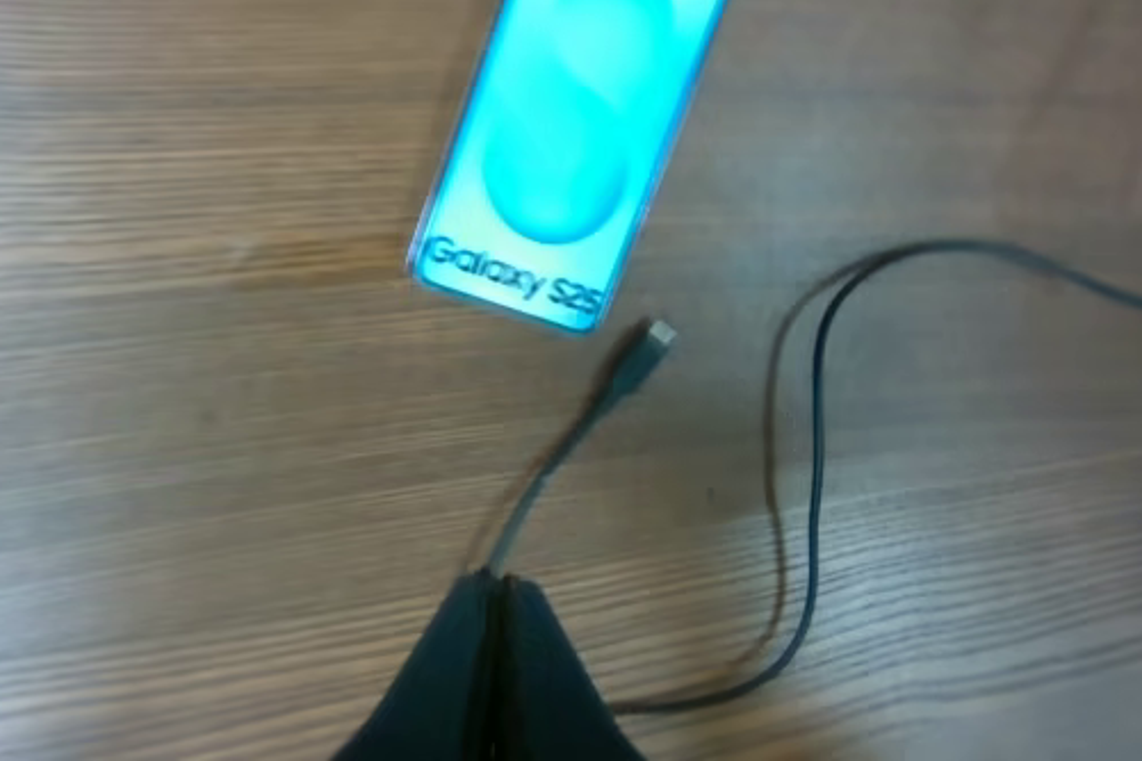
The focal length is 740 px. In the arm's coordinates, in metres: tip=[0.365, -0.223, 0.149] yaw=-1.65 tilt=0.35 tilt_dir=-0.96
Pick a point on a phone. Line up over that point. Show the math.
Phone: pixel (612, 5)
Where the gripper would land: (369, 345)
Offset right in the image ~ 0.077 m
Offset up in the image ~ 0.108 m
Image right, in the arm's axes = (cos(yaw), sin(yaw)) = (cos(-1.65), sin(-1.65)) = (-0.079, -0.997)
Image up, in the arm's axes = (-sin(yaw), cos(yaw)) = (0.997, -0.079)
Move = offset right * image right + offset up * image up = 0.077 * (-0.079, -0.997) + 0.108 * (0.997, -0.079) = (0.102, -0.085) m
Goal = tip + move = (0.365, -0.223) + (0.102, -0.085) = (0.467, -0.308) m
Distance to move = sqrt(0.102**2 + (-0.085)**2) = 0.133 m
Already lined up (within 0.02 m)? 0.133 >= 0.02, so no
